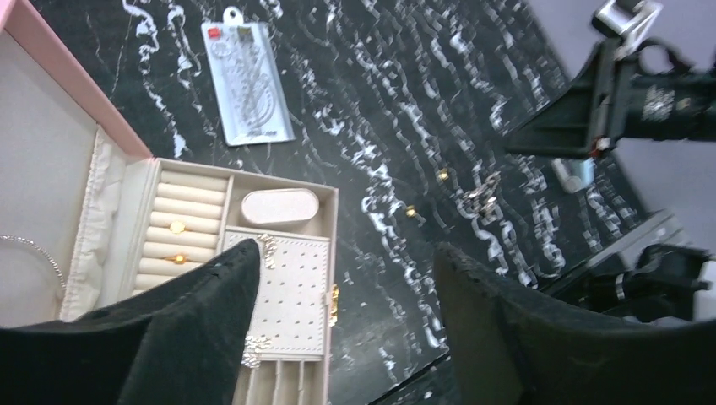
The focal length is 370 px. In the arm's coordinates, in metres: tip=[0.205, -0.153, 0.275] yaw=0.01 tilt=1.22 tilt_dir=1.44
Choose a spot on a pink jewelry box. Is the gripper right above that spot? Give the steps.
Pink jewelry box: at (95, 198)
Going straight down, the gripper lands at: (269, 289)
Gap right in the image ≈ -0.133 m
Gap up in the image ≈ 0.054 m
Image right, in the arm's axes = (cos(yaw), sin(yaw)) = (cos(0.01), sin(0.01)) = (1.000, 0.010)
Image up, in the arm's axes = (-sin(yaw), cos(yaw)) = (-0.010, 1.000)
Move = gap right · image right + gap up · image up = -0.133 · (1.000, 0.010) + 0.054 · (-0.010, 1.000) = (-0.134, 0.053) m
New position = tip + move = (0.205, -0.153) + (-0.134, 0.053) = (0.071, -0.100) m
Length of the move = √((-0.134)² + 0.053²) = 0.144 m
Lined up (within 0.02 m)? 0.144 ≥ 0.02, so no
